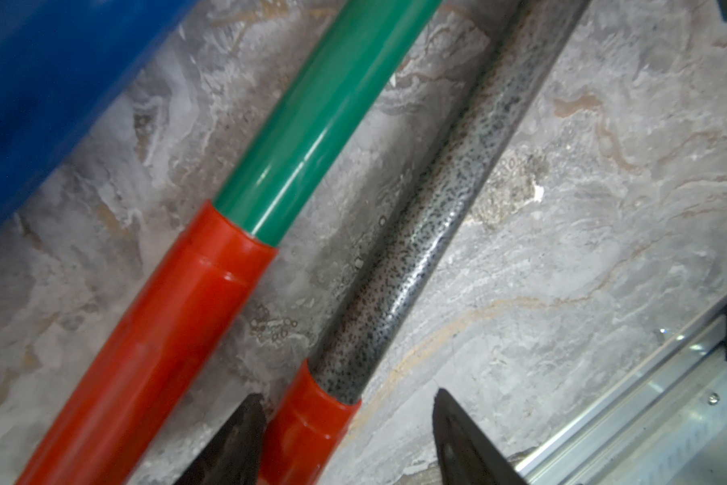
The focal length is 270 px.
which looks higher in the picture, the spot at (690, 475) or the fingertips The fingertips are higher in the picture.
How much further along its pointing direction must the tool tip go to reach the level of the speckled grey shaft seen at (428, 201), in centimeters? Around 2.5 centimeters forward.
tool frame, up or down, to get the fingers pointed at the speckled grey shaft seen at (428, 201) The gripper should go up.
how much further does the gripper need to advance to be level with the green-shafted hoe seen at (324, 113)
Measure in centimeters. Close to 1.8 centimeters.
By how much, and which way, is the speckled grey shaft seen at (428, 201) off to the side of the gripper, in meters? 0.027 meters to the right, approximately.
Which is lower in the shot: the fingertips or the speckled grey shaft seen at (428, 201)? In the shot, the fingertips appear lower than the speckled grey shaft seen at (428, 201).
